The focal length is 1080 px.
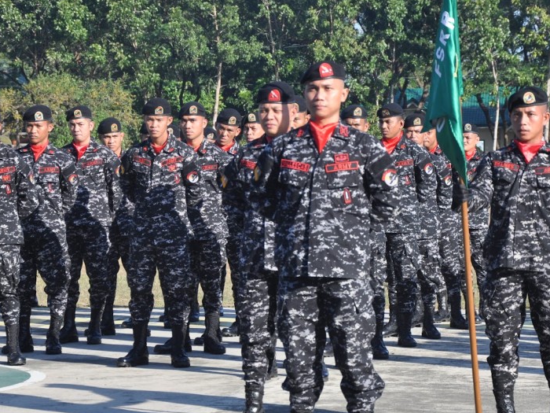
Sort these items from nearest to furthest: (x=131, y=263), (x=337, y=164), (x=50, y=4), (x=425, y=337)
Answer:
1. (x=337, y=164)
2. (x=131, y=263)
3. (x=425, y=337)
4. (x=50, y=4)

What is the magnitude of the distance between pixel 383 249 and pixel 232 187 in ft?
10.1

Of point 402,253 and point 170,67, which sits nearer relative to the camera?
point 402,253

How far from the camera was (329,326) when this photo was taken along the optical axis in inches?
245

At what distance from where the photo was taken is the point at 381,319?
10.5 m

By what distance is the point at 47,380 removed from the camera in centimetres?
925

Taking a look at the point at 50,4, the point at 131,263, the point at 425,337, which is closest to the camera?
the point at 131,263

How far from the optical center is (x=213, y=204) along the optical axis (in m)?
10.1

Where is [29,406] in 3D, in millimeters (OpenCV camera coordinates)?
(-1832, 1489, 8088)

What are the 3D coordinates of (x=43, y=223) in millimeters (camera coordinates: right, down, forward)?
(-2329, 174, 10925)

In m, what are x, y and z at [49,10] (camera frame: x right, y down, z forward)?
(-10.50, -9.12, 50.70)

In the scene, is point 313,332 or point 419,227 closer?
point 313,332

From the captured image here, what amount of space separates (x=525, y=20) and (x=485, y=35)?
8464mm

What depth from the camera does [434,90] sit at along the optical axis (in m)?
7.05

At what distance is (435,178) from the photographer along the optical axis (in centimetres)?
1171

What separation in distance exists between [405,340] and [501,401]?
404cm

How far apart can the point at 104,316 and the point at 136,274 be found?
104 inches

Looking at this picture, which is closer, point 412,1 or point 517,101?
point 517,101

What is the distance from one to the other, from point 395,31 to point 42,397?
4969 centimetres

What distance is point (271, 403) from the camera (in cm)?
814

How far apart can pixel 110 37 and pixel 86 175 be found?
43480mm

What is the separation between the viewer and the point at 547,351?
6.88 m

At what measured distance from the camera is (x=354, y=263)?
6.13 m
